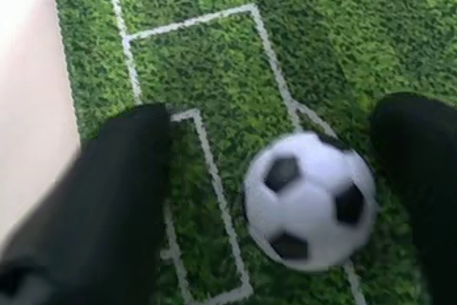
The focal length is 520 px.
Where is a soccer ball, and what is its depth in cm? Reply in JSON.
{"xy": [310, 191], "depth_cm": 8.8}
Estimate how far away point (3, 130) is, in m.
0.113
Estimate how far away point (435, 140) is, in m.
0.083
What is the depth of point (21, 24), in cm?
12.2
